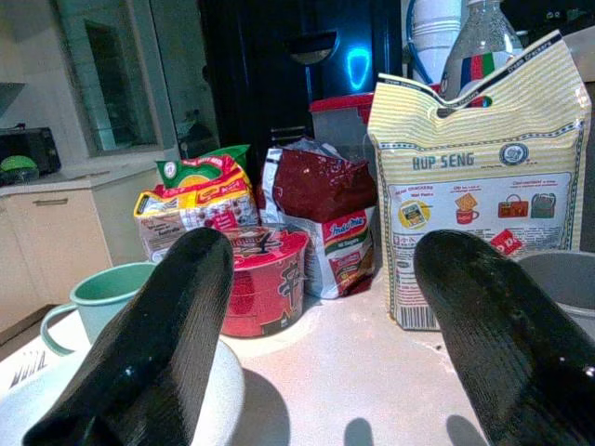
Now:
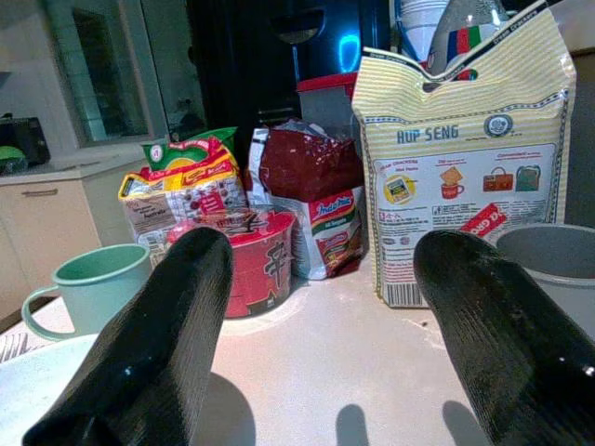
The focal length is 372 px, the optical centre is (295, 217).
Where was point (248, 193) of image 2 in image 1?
[261, 211]
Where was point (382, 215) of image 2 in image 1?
[397, 238]
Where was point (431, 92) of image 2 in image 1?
[445, 118]
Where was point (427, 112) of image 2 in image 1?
[441, 139]
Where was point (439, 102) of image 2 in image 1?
[453, 129]
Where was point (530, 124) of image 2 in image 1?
[545, 153]
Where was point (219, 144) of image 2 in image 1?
[233, 162]
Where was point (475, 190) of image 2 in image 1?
[490, 217]
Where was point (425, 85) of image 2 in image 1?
[439, 110]
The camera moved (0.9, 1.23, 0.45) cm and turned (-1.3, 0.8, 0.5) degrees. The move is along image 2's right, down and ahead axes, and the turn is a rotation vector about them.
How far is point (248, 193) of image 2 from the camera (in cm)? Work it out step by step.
In image 1: (261, 211)
Lens distortion: small
Corrected for the turn = (261, 211) rotated by (1.3, -0.8, -0.5) degrees = (256, 203)
Parallax in y = 203 - 193 = 10 px
Pixels from centre = 203 - 217 = -14 px
Depth = (focal length · move down - pixels from centre · move ahead) / parallax = (372 · 1.23 - (-14) · 0.45) / 10 = (457.56 - (-6.3)) / 10 = 463.86 / 10 = 46.4 cm
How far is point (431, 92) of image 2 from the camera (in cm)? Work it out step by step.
In image 1: (445, 118)
Lens distortion: small
Corrected for the turn = (445, 118) rotated by (1.3, -0.8, -0.5) degrees = (439, 108)
Parallax in y = 108 - 92 = 16 px
Pixels from centre = 108 - 217 = -109 px
Depth = (focal length · move down - pixels from centre · move ahead) / parallax = (372 · 1.23 - (-109) · 0.45) / 16 = (457.56 - (-49.05)) / 16 = 506.61 / 16 = 31.7 cm
